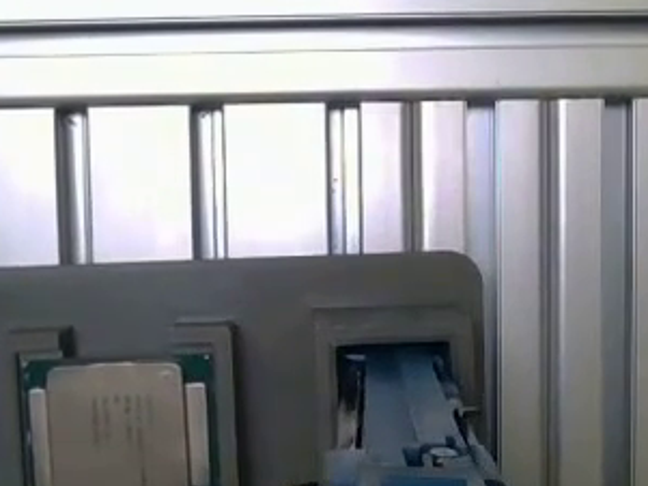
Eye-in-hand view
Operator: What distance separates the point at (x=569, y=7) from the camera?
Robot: 24.3 cm
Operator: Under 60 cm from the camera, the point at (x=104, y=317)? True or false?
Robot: True
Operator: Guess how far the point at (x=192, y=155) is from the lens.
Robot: 24.7 cm
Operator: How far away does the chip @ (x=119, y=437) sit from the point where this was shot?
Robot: 22.8 cm
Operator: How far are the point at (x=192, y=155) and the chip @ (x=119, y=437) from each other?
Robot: 8.2 cm
